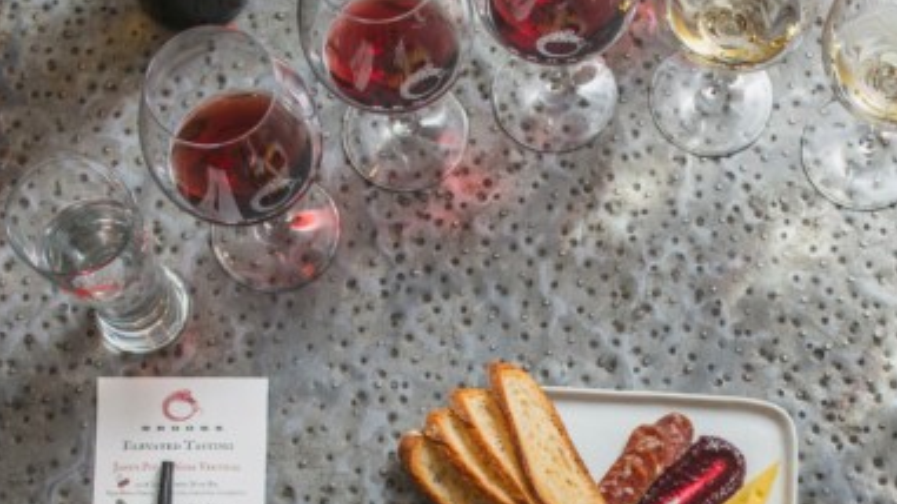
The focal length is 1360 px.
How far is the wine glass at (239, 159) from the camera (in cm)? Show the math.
Edges: (202, 25), (269, 293)
Real size ≈ 20.2 cm
Size in the image = √((269 − 202)² + (293 − 25)²) = 276 px
Distance = focal length × real size / size in the image = 1360 × 20.2 / 276 = 99.5 cm
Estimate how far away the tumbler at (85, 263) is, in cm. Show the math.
Edges: (25, 168), (184, 330)
Real size ≈ 17.8 cm
Size in the image = √((184 − 25)² + (330 − 168)²) = 227 px
Distance = focal length × real size / size in the image = 1360 × 17.8 / 227 = 106.6 cm
